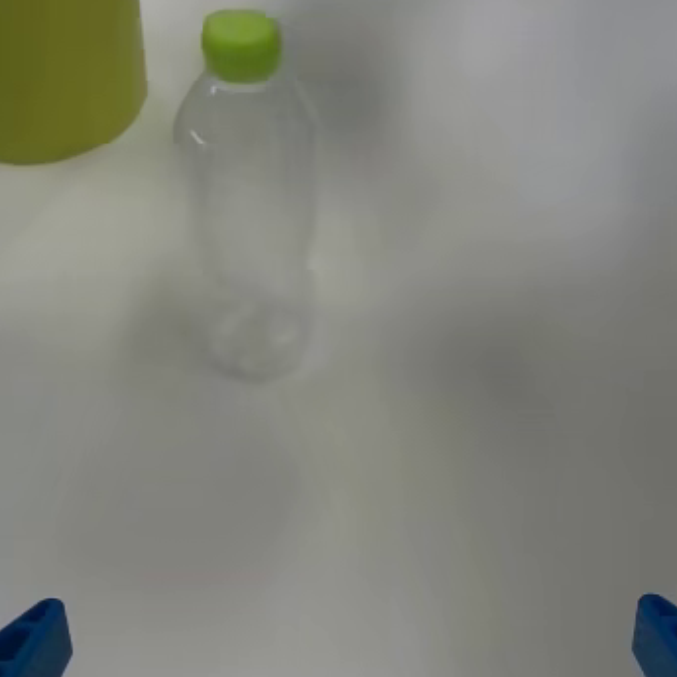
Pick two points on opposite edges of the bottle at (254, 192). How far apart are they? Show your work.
Real span ≈ 5.6 cm
Opposite edges: (196, 202), (315, 183)
Apparent span = √((315 − 196)² + (202 − 183)²) = 121 px
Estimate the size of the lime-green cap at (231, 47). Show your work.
Real span ≈ 3.0 cm
Opposite edges: (203, 47), (280, 47)
Apparent span = 280 − 203 = 77 px
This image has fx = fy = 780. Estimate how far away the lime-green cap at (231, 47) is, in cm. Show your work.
Distance from the camera = focal length × real span ÷ apparent span = 780 × 3.0 ÷ 77 = 30.4 cm
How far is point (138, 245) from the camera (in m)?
0.510
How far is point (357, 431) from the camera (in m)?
0.440
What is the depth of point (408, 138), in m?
0.583
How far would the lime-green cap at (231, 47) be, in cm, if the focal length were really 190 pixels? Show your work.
Distance from the camera = focal length × real span ÷ apparent span = 190 × 3.0 ÷ 77 = 7.4 cm
